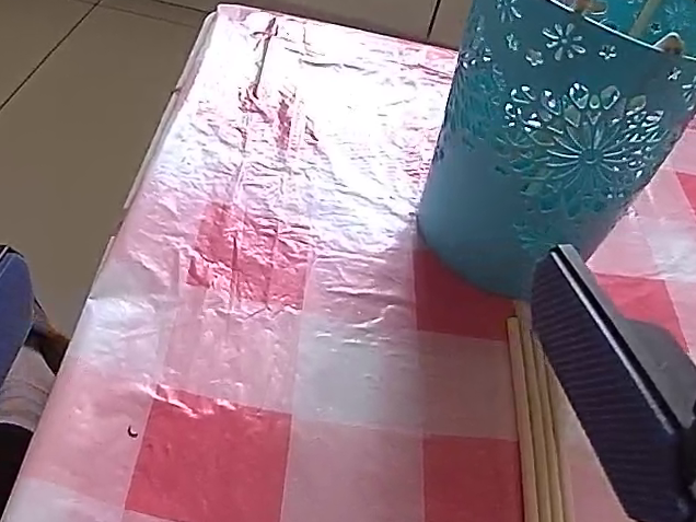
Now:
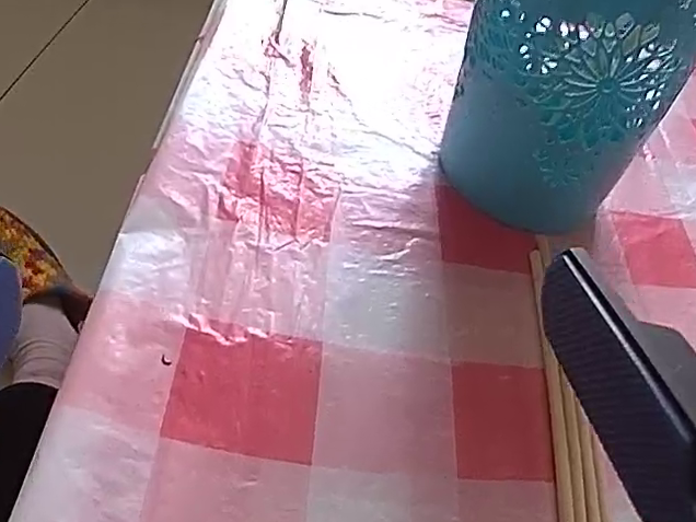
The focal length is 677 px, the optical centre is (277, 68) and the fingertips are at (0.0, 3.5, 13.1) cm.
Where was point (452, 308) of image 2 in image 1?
[426, 380]
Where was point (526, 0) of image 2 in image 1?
[509, 69]
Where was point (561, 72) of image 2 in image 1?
[543, 142]
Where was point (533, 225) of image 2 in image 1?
[511, 292]
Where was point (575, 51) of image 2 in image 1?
[557, 122]
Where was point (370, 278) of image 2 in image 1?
[343, 348]
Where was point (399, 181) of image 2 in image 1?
[376, 244]
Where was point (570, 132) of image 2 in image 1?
[551, 202]
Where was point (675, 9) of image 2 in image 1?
[663, 81]
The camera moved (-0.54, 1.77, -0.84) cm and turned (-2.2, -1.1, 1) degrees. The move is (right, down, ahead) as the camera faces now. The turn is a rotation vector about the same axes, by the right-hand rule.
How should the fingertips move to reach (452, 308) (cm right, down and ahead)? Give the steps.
In image 1: (426, 380)
Lens distortion: too large to triangulate
Depth by eye ≈ 28.4 cm
Right of the camera ≈ 7.9 cm
Down from the camera ≈ 10.8 cm
Offset = (right, down, depth) − fingertips = (7.9, 10.8, 28.4) − (0.0, 3.5, 13.1) = (7.9, 7.3, 15.3) cm
Between the fingers? no
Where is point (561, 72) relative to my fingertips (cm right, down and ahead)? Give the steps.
In image 1: (543, 142)
Lens distortion: too large to triangulate
Depth by eye ≈ 27.9 cm
Right of the camera ≈ 12.5 cm
Down from the camera ≈ 0.2 cm
Offset = (right, down, depth) − fingertips = (12.5, 0.2, 27.9) − (0.0, 3.5, 13.1) = (12.5, -3.3, 14.8) cm
Between the fingers? no
